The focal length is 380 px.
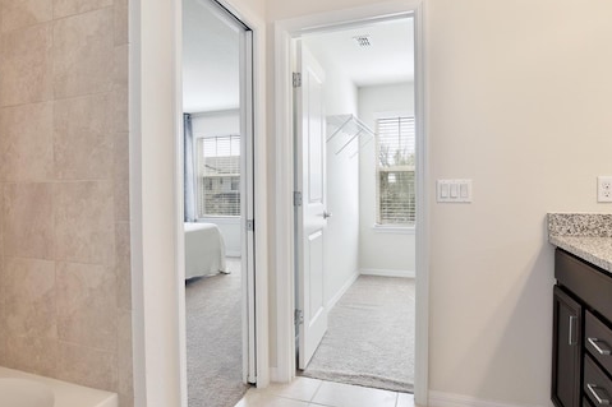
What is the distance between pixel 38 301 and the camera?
1.54m

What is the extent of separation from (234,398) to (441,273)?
4.35 ft

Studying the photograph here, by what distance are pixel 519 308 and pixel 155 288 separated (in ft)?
5.66

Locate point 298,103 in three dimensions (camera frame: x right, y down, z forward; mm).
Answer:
(-51, -632, 2347)

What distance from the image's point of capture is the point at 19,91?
1513 mm

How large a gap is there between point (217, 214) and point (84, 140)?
17.4 ft

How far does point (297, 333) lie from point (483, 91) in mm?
1784

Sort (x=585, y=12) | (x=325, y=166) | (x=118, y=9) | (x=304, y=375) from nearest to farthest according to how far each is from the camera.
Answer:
(x=118, y=9) → (x=585, y=12) → (x=304, y=375) → (x=325, y=166)

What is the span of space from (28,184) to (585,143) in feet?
8.17

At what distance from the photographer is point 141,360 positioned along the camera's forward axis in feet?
4.46

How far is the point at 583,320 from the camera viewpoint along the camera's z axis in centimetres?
156

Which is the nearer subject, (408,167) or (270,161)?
(270,161)

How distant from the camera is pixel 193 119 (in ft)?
21.7

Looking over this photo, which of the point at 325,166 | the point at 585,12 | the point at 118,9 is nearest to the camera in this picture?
the point at 118,9

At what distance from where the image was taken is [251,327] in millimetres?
2261

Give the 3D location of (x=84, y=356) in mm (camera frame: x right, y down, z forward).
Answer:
(-858, 590, 1472)

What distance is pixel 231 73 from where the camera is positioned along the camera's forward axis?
4358 mm

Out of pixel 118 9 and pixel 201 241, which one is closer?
pixel 118 9

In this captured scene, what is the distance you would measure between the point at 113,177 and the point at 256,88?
3.40ft

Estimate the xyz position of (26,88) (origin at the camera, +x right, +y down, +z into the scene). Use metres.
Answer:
(-1.16, -0.48, 1.50)

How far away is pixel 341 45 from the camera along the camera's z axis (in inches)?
136

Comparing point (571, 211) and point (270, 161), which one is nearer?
point (571, 211)

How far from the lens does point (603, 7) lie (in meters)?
1.76
